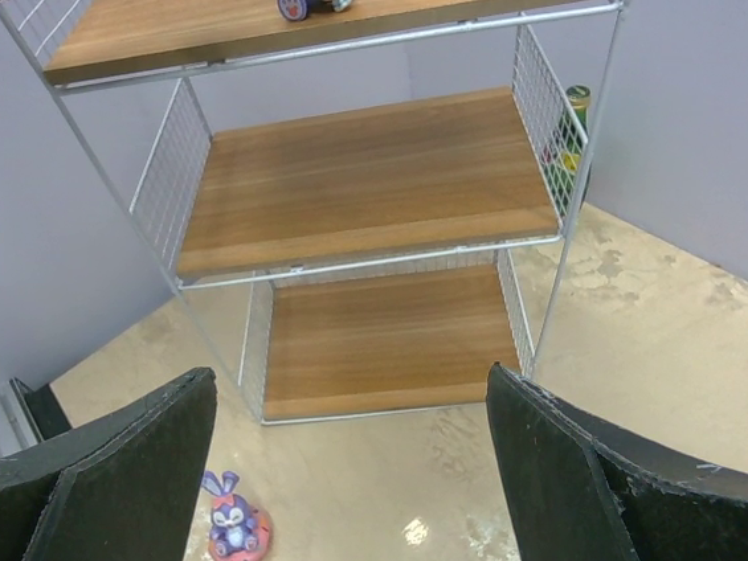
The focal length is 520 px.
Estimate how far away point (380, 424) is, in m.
0.574
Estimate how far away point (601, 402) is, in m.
0.549
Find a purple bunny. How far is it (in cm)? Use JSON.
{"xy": [232, 517], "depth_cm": 49.4}
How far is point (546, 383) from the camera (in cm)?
57.2
